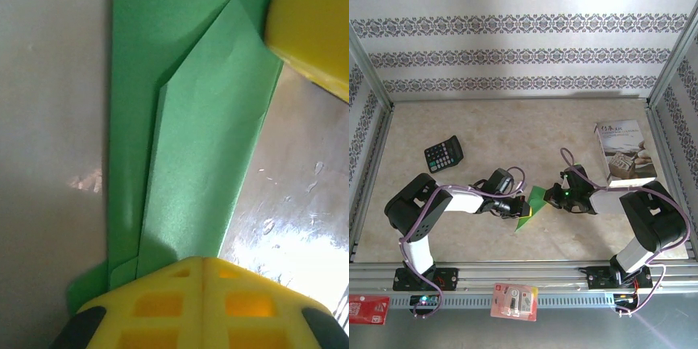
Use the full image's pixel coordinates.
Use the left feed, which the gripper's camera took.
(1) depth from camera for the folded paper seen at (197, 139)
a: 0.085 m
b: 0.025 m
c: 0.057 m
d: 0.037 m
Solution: a: 0.085 m
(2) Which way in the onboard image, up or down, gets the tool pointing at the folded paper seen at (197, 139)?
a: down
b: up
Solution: b: up
